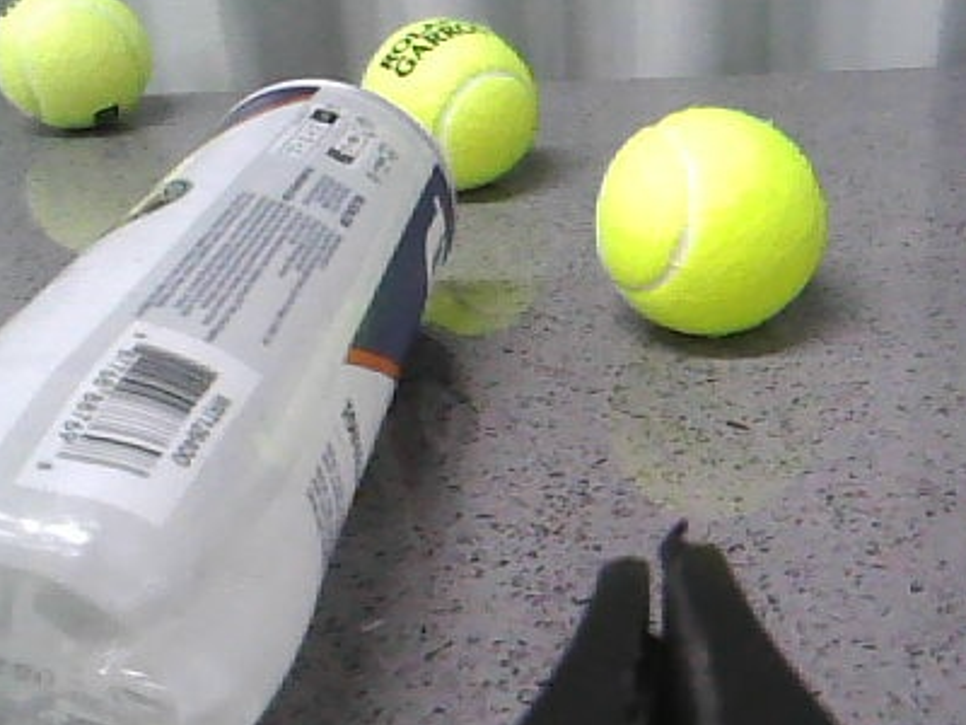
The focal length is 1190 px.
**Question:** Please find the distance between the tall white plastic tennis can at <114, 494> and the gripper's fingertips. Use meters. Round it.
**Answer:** 0.10

